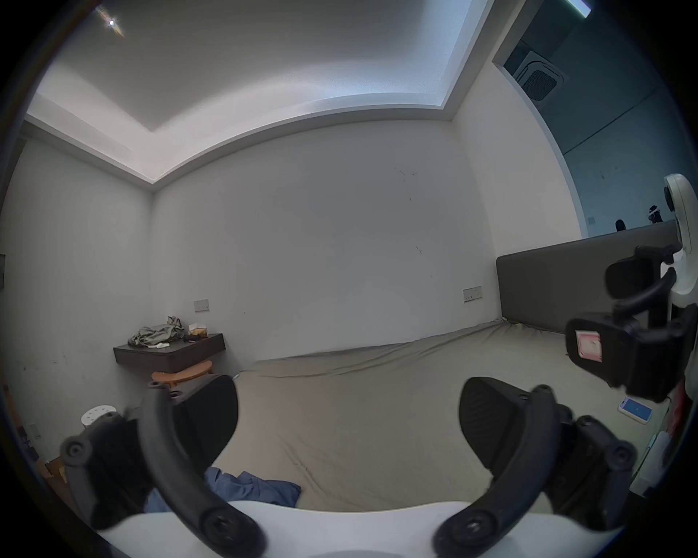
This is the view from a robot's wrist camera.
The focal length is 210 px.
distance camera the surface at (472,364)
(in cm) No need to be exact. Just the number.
85

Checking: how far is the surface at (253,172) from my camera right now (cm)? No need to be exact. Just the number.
148

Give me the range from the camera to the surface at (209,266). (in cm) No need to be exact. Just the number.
148

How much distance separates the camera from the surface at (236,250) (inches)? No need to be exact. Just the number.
58

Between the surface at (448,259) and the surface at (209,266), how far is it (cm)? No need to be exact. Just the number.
191

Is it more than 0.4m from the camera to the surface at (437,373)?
yes

